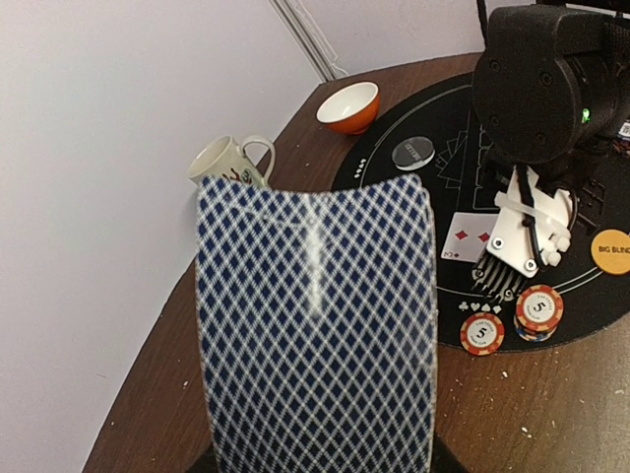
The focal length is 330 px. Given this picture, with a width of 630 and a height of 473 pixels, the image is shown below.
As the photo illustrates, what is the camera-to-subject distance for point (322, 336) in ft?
0.22

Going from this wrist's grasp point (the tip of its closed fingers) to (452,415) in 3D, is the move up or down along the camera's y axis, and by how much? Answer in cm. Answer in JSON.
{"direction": "down", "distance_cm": 8.7}

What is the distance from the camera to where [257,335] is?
0.217ft

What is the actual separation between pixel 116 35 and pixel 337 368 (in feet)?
2.15

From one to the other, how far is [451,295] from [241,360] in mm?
273

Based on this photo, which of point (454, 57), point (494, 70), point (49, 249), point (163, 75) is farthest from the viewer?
point (454, 57)

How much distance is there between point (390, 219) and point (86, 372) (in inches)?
24.21

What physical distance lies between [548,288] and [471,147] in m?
0.24

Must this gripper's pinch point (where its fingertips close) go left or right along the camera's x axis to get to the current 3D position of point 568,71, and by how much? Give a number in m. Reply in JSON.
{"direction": "right", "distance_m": 0.091}

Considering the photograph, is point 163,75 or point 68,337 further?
point 163,75

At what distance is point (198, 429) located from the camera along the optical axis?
35.3 cm

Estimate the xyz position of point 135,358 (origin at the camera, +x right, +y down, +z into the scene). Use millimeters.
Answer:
(-349, 206, 519)

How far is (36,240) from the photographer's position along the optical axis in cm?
38.3

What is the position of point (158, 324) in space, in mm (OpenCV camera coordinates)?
(-297, 141, 533)

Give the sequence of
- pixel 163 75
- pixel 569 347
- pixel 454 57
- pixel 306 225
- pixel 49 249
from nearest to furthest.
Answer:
pixel 306 225 → pixel 569 347 → pixel 49 249 → pixel 163 75 → pixel 454 57

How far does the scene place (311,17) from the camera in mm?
702

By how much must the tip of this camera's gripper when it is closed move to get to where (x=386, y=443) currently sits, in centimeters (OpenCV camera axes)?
(1.2, -1.1, -3.4)

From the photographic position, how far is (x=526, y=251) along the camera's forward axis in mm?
176

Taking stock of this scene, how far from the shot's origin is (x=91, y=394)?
45.1 centimetres

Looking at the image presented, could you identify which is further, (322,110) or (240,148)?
(322,110)

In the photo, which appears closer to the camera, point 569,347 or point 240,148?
point 569,347

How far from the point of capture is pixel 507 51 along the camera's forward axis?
0.11 metres

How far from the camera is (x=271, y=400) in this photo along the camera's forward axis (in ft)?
0.21

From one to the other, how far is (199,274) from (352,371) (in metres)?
0.04

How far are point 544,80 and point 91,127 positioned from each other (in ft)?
1.94

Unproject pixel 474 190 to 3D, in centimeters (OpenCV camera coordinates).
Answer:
(17.4, -6.4, 35.3)

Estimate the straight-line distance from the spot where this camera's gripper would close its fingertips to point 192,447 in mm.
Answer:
358
